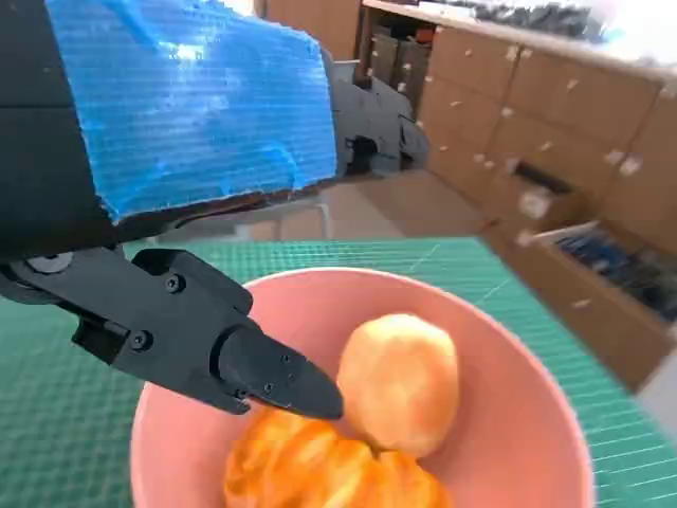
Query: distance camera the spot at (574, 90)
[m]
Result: 1.702 m
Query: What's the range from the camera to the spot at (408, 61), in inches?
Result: 109.2 in
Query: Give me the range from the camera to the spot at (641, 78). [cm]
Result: 147.6 cm
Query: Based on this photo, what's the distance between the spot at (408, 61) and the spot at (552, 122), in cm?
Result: 129.5 cm
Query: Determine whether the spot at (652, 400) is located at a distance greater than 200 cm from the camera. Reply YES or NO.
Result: NO
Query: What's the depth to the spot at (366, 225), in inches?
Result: 76.1 in
